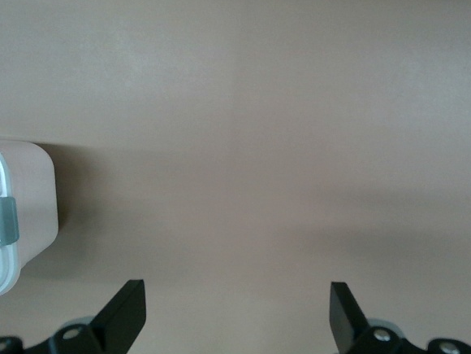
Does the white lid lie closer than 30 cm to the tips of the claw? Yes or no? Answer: No.
